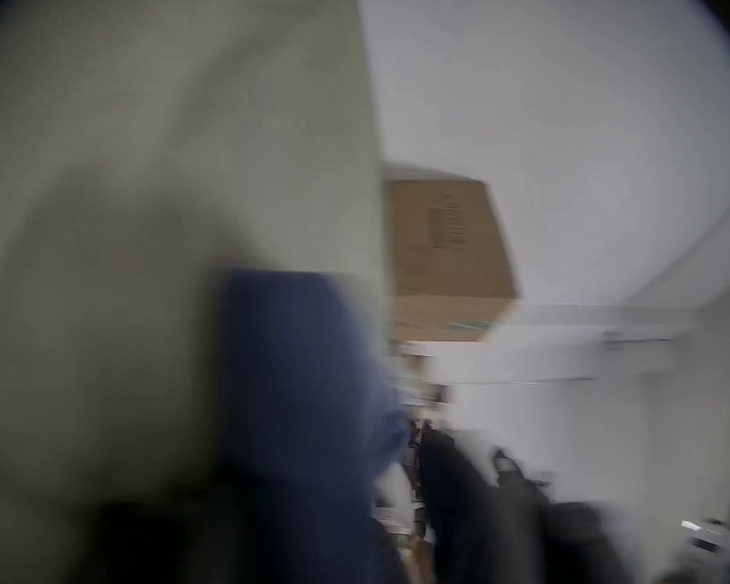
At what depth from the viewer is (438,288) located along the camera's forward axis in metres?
0.901

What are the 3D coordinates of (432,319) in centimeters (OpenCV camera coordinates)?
(28.1, 11.1, 106.6)

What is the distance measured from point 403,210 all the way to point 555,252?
1179 millimetres

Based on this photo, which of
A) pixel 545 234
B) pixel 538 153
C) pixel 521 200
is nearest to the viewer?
pixel 538 153

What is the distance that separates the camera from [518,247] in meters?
1.503

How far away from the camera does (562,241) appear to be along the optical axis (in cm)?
136.6

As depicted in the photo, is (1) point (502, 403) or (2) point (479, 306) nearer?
(2) point (479, 306)

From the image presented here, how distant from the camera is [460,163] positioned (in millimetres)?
1049

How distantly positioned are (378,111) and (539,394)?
3.910m

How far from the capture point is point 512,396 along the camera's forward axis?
3.120m

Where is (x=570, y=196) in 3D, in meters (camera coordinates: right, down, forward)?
(1.076, -0.524, 1.063)

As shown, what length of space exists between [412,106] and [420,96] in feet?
0.177

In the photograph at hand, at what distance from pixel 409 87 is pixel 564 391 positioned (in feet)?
13.717

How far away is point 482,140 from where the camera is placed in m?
0.926

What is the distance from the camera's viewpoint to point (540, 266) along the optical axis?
5.351 ft

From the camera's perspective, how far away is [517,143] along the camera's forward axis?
89.8 centimetres

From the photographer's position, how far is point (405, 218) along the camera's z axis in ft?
3.501

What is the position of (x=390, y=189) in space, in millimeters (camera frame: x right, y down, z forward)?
(122, -474, 1160)

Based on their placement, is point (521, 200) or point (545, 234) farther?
point (545, 234)

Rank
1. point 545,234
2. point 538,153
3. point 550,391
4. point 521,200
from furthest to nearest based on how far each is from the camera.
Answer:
point 550,391 → point 545,234 → point 521,200 → point 538,153

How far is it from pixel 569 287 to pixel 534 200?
3.757ft

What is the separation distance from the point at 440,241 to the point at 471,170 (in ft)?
1.387

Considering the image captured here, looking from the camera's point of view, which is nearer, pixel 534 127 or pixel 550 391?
pixel 534 127
